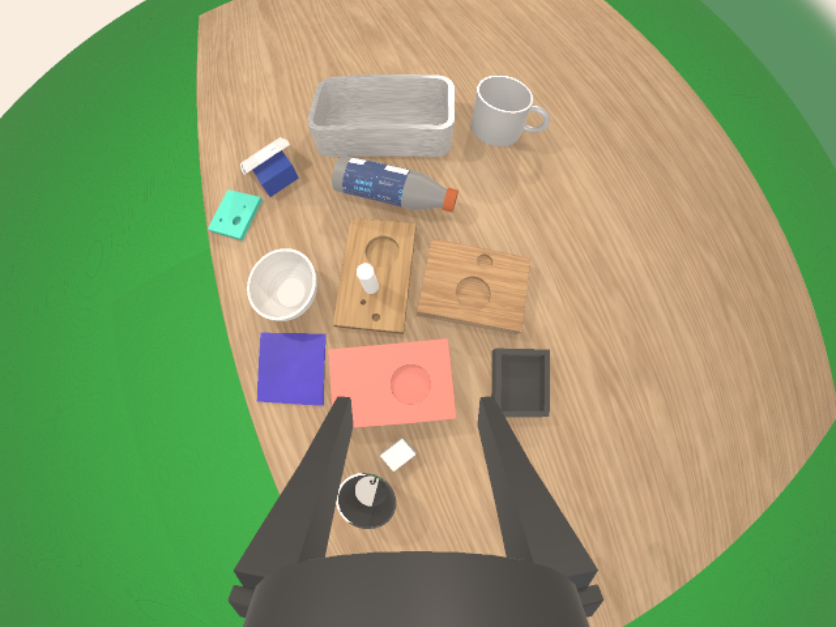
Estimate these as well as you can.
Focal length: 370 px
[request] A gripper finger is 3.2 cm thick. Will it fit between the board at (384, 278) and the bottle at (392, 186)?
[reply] No.
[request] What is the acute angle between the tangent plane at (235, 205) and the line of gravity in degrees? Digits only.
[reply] 90
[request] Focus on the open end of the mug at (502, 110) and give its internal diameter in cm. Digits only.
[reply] 7.4
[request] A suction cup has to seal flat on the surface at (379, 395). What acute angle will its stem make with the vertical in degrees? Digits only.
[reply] 0
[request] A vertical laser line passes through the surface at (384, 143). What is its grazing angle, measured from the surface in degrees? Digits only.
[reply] 0
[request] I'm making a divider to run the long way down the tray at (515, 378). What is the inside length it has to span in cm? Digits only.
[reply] 6.5
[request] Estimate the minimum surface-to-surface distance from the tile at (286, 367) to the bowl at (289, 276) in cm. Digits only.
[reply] 2.0
